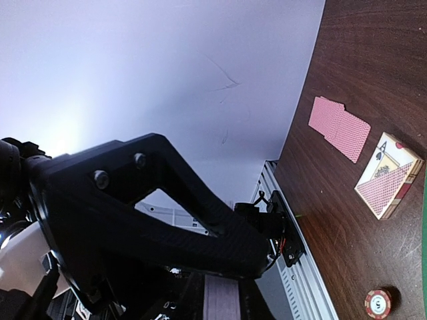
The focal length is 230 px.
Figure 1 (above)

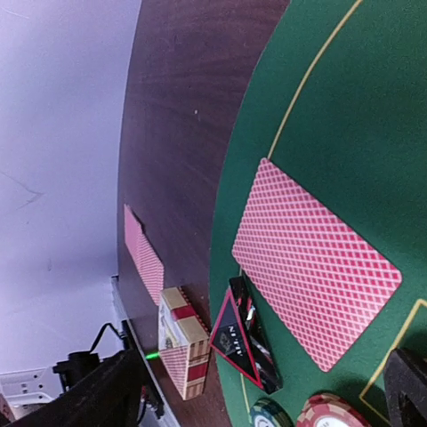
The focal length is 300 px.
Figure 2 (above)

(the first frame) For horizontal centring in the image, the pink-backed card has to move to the left.
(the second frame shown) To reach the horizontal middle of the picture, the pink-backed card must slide left.
